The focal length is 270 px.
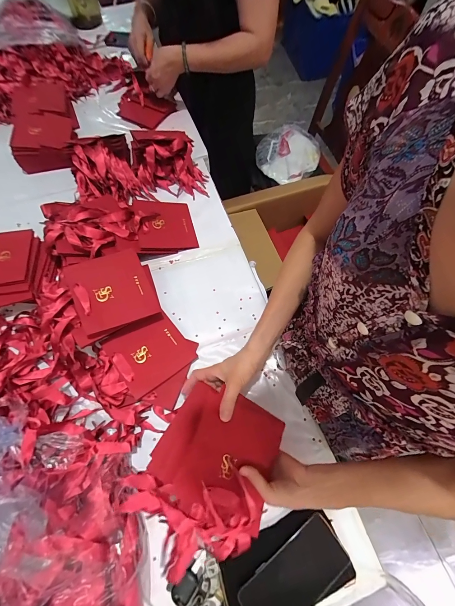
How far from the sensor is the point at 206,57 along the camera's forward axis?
732mm

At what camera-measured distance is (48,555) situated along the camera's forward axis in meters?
0.399

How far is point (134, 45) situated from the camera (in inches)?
33.70

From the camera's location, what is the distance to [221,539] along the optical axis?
1.222 ft

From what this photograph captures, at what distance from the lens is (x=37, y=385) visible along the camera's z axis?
20.19 inches

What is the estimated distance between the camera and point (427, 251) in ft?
0.619

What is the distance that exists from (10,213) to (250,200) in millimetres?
734

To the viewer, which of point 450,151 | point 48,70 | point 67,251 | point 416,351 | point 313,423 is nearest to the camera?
point 450,151

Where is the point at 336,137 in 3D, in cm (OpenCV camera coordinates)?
(52.2, -79.8, 130.5)

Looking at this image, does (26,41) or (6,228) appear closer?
(6,228)

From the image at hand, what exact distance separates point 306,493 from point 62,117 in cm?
111.1

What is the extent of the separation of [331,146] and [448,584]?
6.356 feet

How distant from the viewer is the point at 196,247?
66.4cm

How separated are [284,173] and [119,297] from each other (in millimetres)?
968

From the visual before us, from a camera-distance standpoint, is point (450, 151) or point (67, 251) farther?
point (67, 251)

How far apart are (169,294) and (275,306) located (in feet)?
0.889

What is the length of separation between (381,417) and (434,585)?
56.01 inches

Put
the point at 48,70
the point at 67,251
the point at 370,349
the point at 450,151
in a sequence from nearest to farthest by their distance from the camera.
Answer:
the point at 450,151
the point at 370,349
the point at 67,251
the point at 48,70

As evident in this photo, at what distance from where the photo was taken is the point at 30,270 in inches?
22.37

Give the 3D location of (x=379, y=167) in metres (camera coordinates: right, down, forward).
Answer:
(0.121, -0.108, 0.216)

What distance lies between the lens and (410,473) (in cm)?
34.6

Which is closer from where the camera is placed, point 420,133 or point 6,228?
point 420,133

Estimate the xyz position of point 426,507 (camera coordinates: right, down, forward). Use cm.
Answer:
(23.7, 24.4, 32.3)
